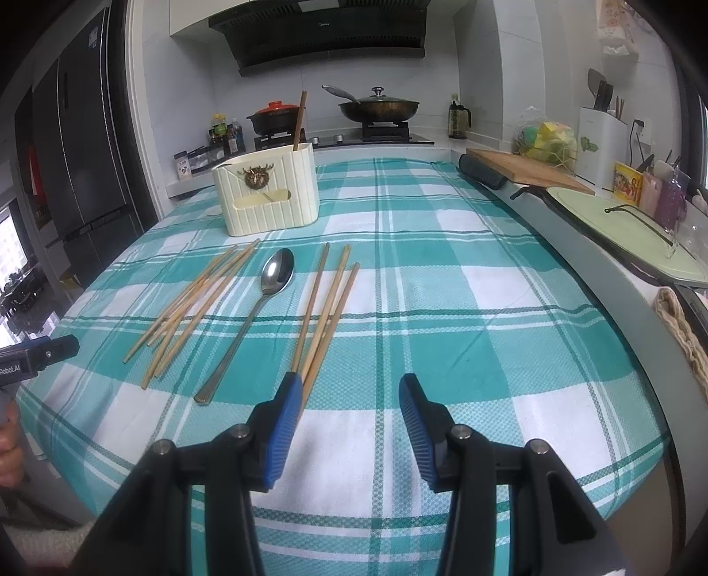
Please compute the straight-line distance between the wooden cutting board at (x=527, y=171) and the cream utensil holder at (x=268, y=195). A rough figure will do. 47cm
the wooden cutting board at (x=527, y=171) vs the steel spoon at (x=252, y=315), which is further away the wooden cutting board
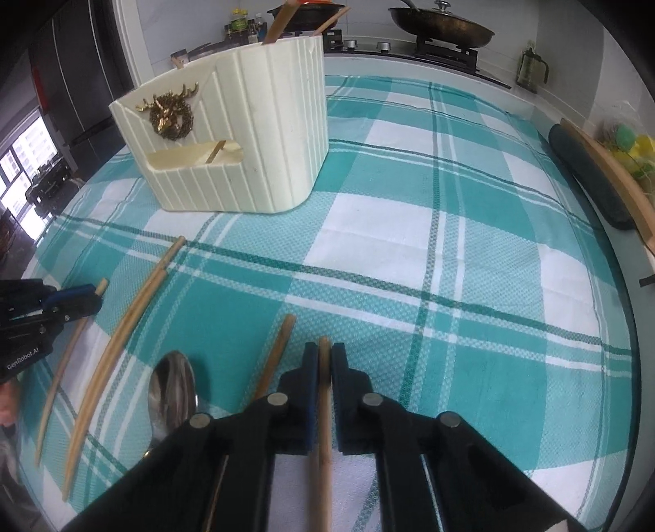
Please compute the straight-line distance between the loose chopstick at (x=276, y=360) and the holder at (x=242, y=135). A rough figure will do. 13cm
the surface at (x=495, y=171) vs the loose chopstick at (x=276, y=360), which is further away the surface at (x=495, y=171)
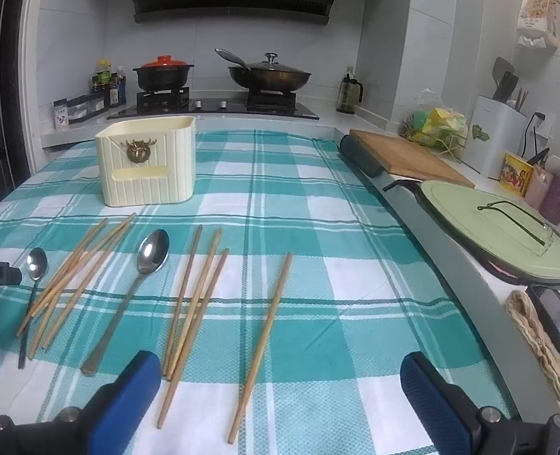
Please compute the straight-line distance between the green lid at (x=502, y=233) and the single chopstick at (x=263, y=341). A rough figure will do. 37cm
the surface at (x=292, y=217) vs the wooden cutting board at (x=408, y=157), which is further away the wooden cutting board at (x=408, y=157)
